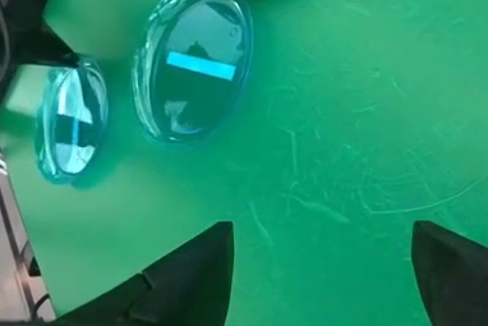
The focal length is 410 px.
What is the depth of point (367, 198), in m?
0.263
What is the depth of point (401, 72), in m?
0.260
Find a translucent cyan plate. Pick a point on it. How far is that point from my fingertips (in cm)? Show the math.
Where the fingertips would meet: pixel (321, 236), depth ≈ 10.9 cm
Translucent cyan plate: pixel (70, 120), depth ≈ 49.1 cm
Forward = object depth − fingertip depth = 49.1 − 10.9 = 38.2 cm
Right of the fingertips ≈ -26.2 cm
Down from the fingertips ≈ -7.3 cm
Total distance = √(forward² + right² + down²) = √(38.2² + (-26.2)² + (-7.3)²) = 46.9 cm
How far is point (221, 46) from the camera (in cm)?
35.7
